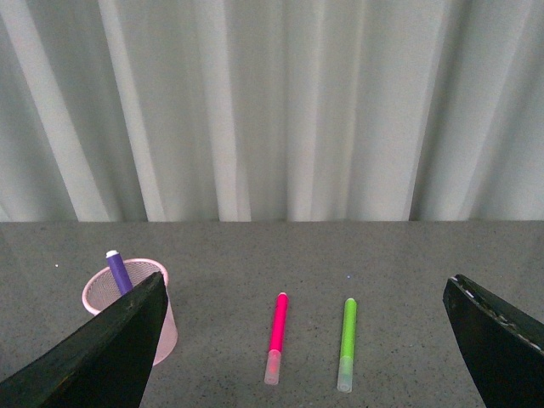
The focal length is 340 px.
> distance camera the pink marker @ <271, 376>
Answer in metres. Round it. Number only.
0.37
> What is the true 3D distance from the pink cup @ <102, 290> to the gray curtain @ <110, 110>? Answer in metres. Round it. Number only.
0.37
